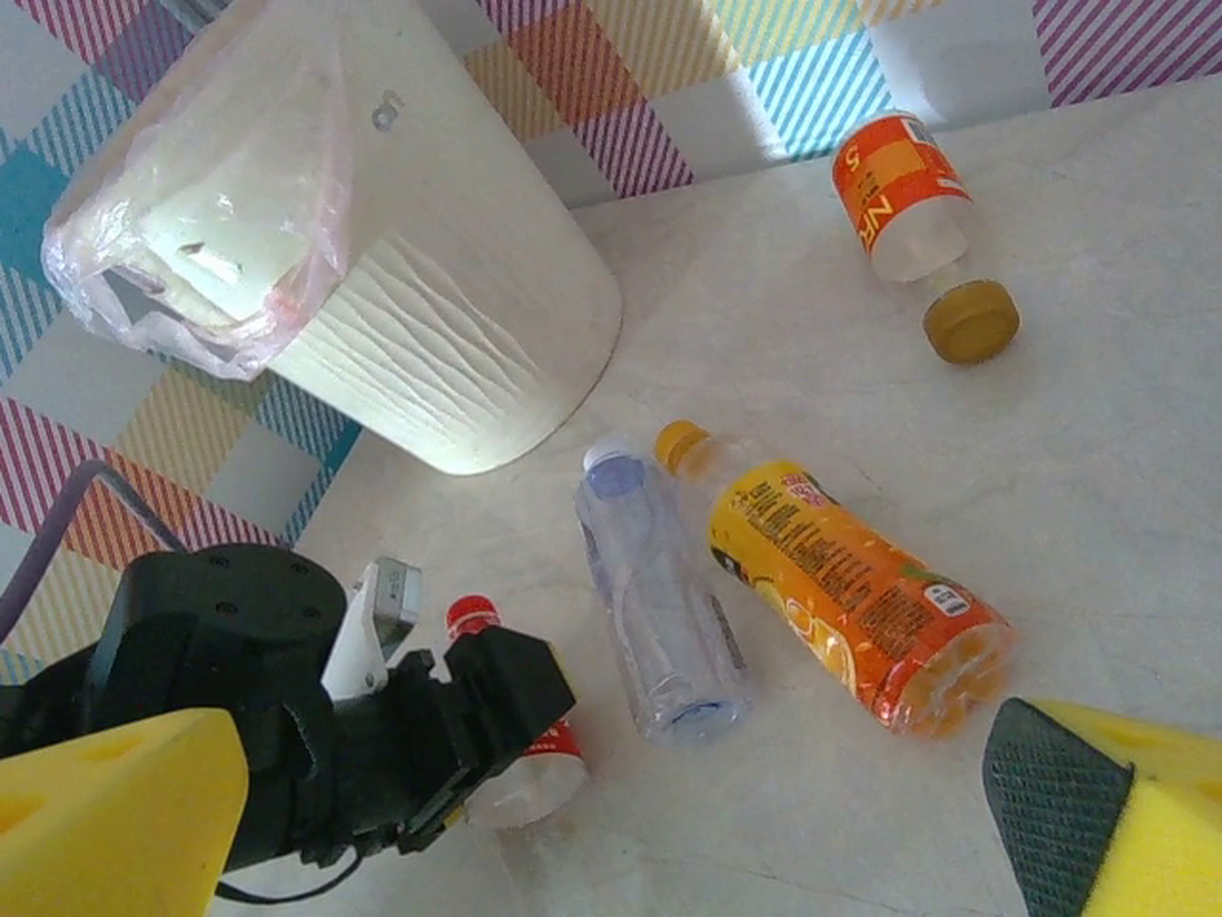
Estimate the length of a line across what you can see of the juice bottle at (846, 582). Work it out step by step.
Physical span ≈ 20.3 cm
Edge pixels: (675, 423), (976, 702)
Span in the image = √((976 - 675)² + (702 - 423)²) = 410 px
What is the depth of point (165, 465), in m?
0.671
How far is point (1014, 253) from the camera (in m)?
0.402
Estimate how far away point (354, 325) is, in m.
0.443
